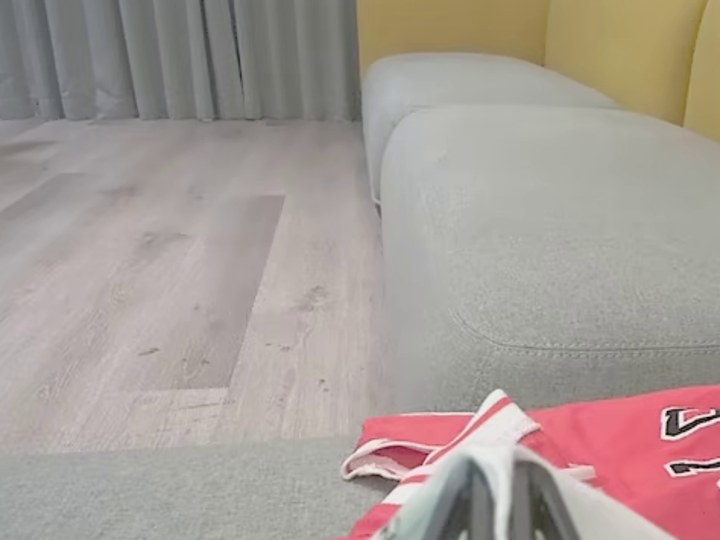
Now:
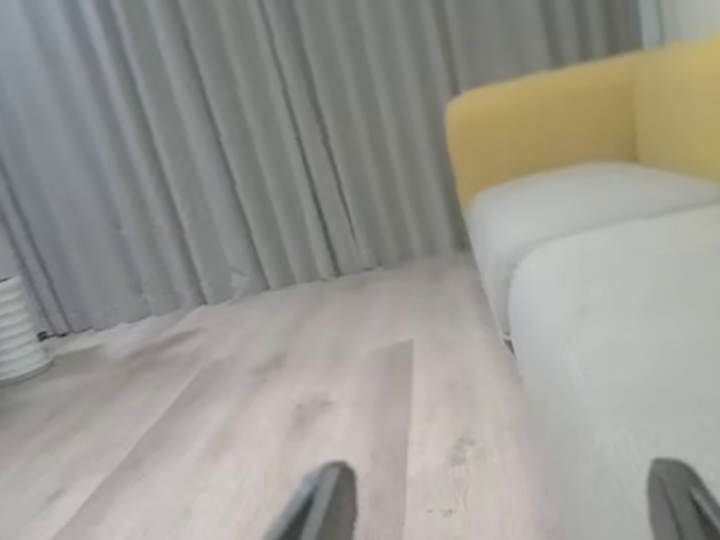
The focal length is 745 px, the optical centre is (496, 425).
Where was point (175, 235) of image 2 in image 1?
[40, 34]
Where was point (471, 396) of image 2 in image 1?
[332, 254]
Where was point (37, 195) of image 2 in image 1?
out of view
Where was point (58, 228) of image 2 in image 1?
out of view
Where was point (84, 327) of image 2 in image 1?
out of view
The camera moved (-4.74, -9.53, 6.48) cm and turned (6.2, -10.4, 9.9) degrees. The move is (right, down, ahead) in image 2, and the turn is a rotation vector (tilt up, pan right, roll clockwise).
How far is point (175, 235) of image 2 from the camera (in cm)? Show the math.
Match in image 1: (40, 34)
Lens distortion: too large to triangulate
Depth by eye ~ 327.9 cm
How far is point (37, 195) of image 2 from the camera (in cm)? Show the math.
Match in image 1: out of view, so can't triangulate
Depth by eye ~ 316.4 cm
